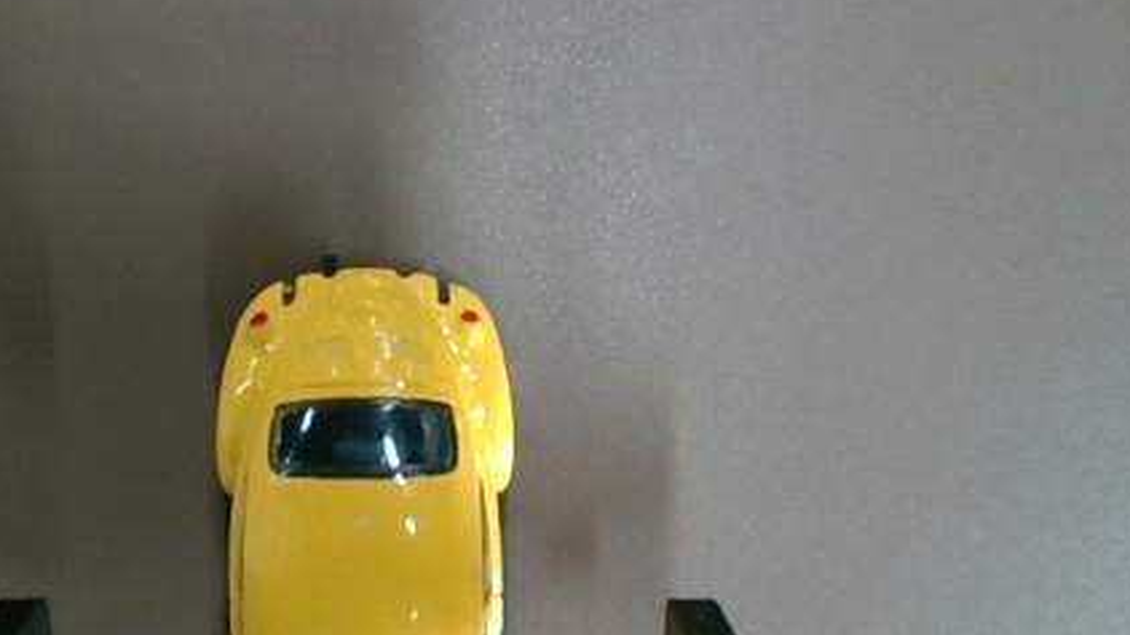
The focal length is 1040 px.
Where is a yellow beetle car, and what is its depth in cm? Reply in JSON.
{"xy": [368, 395], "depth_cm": 14.6}
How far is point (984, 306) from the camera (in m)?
0.182
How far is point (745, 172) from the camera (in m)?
0.177
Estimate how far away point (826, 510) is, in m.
0.184
